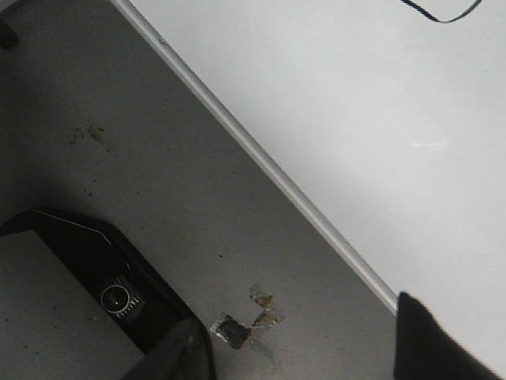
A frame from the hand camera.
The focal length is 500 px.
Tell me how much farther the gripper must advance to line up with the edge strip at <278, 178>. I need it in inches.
About 13.0 in.
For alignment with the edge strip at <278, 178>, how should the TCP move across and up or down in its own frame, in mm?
20 mm left, 52 mm down.
